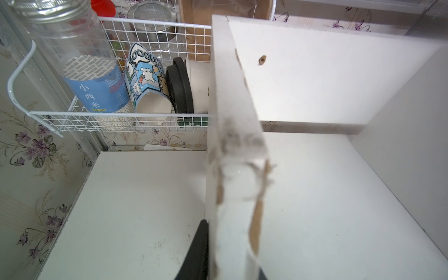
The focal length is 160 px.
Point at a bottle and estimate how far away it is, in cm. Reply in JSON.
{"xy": [92, 79], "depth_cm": 17.6}
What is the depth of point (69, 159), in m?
0.40
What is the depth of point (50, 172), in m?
0.35
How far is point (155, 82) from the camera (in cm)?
19.8
